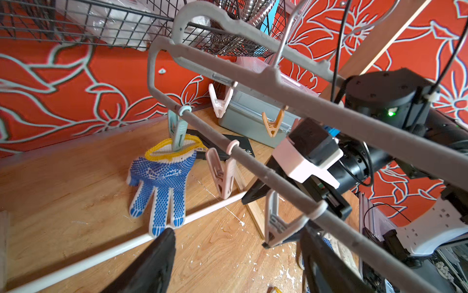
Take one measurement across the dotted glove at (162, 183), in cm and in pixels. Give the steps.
Actual size ≈ 10.8 cm
Endpoints: (128, 174), (185, 189)
Apparent size = √((185 − 128)² + (189 − 174)²) = 59 px
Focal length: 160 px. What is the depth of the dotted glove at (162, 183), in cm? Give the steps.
Distance from the camera = focal length × actual size ÷ apparent size = 160 × 10.8 ÷ 59 = 29.3 cm
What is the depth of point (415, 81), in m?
0.163
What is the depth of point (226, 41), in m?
0.281
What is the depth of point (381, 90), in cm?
16.8
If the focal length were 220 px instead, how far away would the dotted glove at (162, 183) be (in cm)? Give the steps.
Distance from the camera = focal length × actual size ÷ apparent size = 220 × 10.8 ÷ 59 = 40.3 cm
